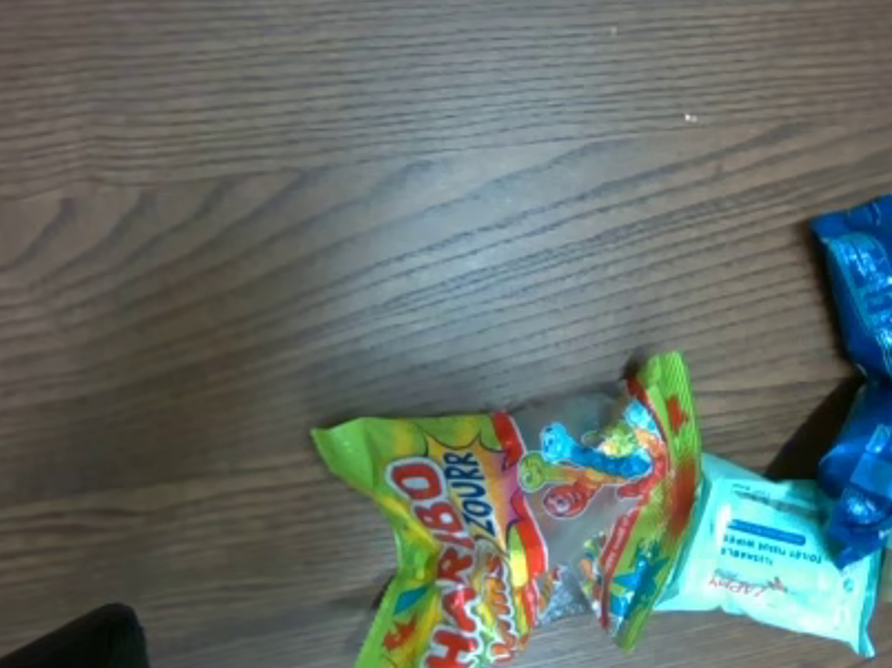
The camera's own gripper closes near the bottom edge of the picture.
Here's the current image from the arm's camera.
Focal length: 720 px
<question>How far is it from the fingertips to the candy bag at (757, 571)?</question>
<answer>0.274 metres</answer>
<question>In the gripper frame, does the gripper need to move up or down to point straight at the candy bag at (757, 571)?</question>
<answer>down</answer>
